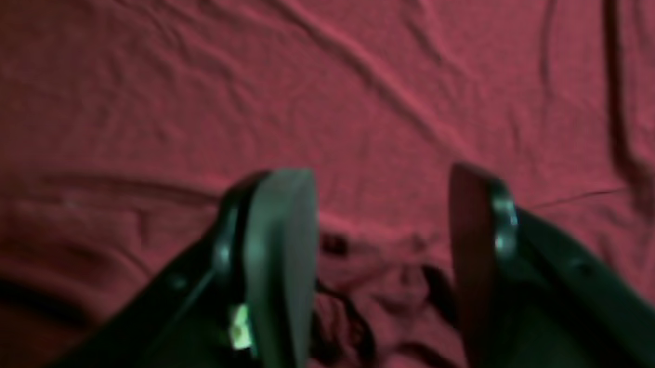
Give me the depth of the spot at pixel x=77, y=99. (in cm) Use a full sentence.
The spot at pixel x=77, y=99 has a depth from the camera of 30.9 centimetres.
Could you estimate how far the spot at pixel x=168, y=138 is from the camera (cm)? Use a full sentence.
The camera is separated from the spot at pixel x=168, y=138 by 30.2 centimetres.
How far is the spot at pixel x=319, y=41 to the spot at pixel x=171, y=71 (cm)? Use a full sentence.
Measured in 3D, the distance from the spot at pixel x=319, y=41 to the spot at pixel x=171, y=71 is 9.0 centimetres.
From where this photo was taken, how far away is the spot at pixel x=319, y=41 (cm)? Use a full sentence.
The camera is separated from the spot at pixel x=319, y=41 by 32.5 centimetres.
